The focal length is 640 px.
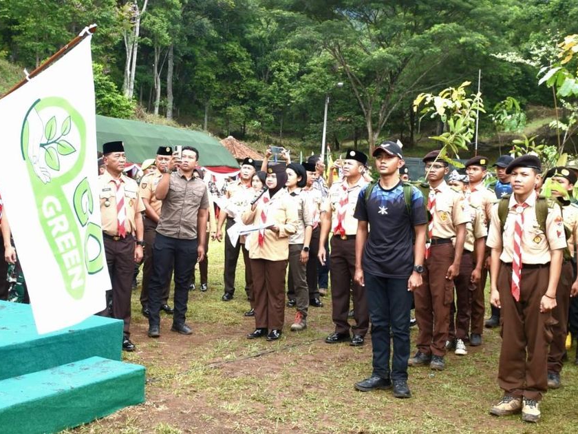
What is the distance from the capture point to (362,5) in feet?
111

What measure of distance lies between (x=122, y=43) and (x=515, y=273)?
4343 centimetres

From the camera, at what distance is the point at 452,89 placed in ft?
21.1

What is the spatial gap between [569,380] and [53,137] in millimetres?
5016

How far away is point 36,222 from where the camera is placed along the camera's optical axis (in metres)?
3.91

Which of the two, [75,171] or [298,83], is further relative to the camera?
[298,83]

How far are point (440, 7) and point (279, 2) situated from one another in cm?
831

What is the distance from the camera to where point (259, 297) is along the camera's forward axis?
737 cm

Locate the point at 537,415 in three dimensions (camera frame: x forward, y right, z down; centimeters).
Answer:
(482, 187, 149)

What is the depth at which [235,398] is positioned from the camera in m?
5.16

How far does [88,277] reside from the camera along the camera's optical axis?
4.37 metres

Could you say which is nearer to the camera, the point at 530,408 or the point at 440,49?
the point at 530,408

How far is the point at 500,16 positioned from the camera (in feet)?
104

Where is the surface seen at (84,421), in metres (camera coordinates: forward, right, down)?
(4.41, -1.42, 1.42)

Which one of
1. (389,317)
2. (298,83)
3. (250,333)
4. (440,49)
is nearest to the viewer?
(389,317)

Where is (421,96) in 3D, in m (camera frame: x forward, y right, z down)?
(5.92, 1.23, -1.12)

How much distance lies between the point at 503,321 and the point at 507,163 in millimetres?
3057

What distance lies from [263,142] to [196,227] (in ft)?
141

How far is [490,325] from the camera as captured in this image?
847 centimetres

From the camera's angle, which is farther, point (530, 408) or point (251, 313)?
point (251, 313)

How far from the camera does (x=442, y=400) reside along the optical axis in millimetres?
5324

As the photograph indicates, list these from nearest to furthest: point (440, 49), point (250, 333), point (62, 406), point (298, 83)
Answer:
point (62, 406), point (250, 333), point (440, 49), point (298, 83)

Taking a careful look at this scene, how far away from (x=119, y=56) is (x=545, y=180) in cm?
4416
